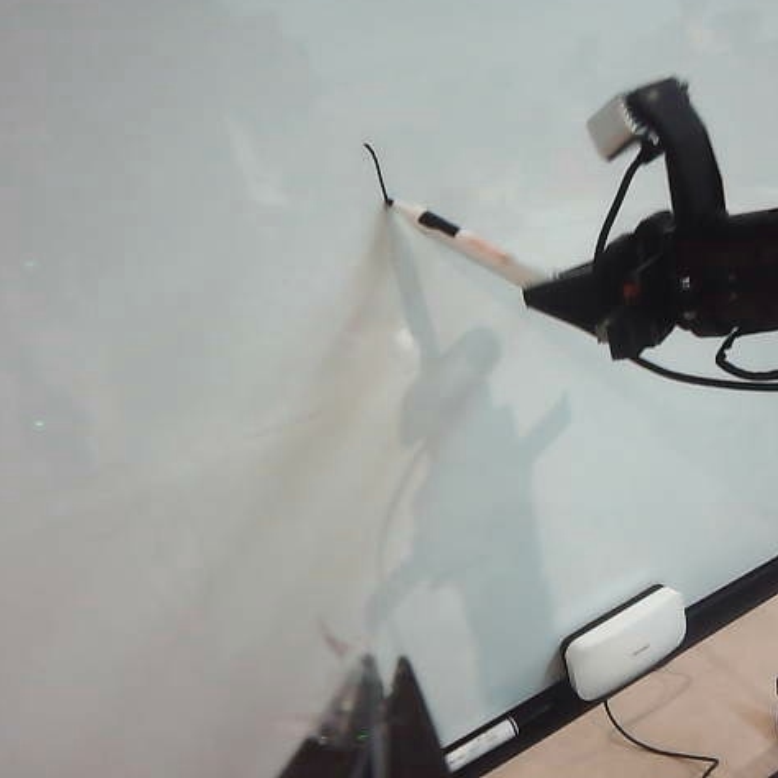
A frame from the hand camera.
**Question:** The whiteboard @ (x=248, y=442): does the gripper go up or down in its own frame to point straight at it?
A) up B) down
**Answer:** B

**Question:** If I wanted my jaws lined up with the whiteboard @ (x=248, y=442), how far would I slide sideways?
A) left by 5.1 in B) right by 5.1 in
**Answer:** A

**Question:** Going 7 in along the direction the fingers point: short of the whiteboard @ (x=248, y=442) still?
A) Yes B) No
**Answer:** A

